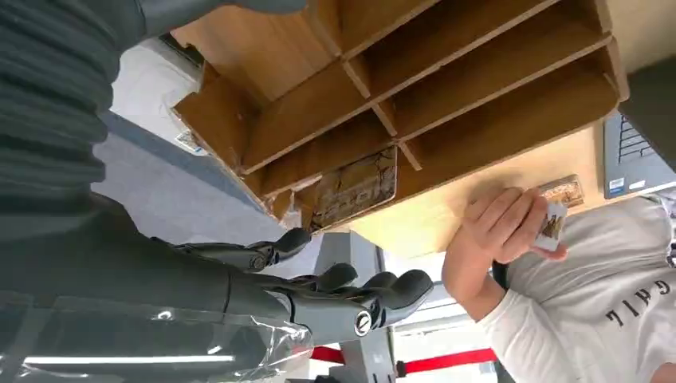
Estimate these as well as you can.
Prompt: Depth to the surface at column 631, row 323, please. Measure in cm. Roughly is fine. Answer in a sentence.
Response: From the lens, the surface at column 631, row 323 is about 68 cm away.

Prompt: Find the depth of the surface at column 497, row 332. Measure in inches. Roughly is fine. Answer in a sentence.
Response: The z-distance from the camera to the surface at column 497, row 332 is 27 in.

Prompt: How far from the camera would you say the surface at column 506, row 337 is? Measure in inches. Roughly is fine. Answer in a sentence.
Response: The surface at column 506, row 337 is at a depth of 27 in.

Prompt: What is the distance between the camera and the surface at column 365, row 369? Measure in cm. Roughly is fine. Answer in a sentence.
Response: The distance from the camera to the surface at column 365, row 369 is 119 cm.

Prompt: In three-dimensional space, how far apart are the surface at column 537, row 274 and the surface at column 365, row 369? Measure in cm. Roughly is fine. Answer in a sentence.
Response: The surface at column 537, row 274 and the surface at column 365, row 369 sit about 70 cm from each other.

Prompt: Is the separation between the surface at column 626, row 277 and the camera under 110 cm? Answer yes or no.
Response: Yes

